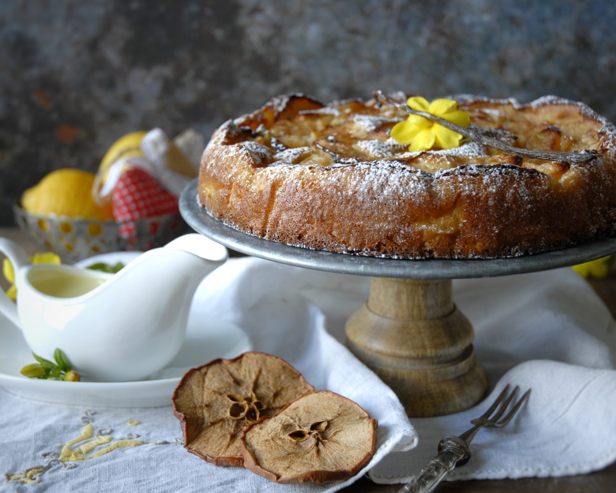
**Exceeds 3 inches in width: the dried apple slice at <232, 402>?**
Nope.

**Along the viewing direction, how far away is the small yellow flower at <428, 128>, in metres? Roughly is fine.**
0.61 metres.

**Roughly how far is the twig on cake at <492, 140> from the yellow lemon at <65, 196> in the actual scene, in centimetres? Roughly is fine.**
43 centimetres.

